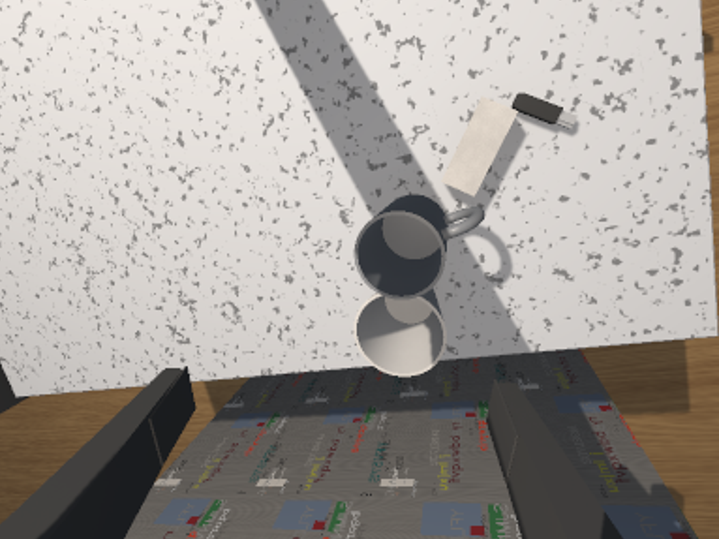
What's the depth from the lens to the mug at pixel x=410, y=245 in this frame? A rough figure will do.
403 mm
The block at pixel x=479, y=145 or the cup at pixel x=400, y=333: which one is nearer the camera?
the block
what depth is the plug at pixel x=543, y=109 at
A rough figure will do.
324 mm
